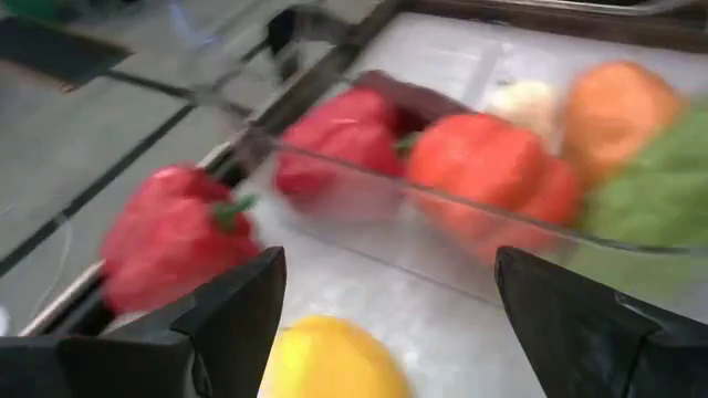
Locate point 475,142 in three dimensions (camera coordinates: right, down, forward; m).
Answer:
(0.055, -0.028, 0.168)

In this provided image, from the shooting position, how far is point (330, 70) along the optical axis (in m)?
0.322

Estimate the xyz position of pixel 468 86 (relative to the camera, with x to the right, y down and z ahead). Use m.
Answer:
(0.094, -0.098, 0.303)

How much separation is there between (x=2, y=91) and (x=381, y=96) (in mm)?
2932

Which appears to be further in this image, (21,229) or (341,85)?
(21,229)

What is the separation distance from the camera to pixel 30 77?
7.198 ft

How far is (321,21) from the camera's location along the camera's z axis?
1.041 ft

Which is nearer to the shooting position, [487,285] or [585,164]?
[585,164]

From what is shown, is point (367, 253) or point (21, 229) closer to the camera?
point (367, 253)

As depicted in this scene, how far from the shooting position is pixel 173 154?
162.8cm

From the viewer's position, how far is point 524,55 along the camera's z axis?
323mm

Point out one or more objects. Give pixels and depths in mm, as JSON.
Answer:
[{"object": "red pepper", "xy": [172, 234], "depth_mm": 162}, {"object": "yellow lemon", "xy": [330, 356], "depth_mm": 141}]

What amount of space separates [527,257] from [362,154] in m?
0.116

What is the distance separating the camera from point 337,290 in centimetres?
20.2

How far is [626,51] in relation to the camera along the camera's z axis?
0.312m

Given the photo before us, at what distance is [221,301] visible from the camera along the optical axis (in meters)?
0.069

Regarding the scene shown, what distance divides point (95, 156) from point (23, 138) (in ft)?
1.656

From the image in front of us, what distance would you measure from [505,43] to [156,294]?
1.145ft
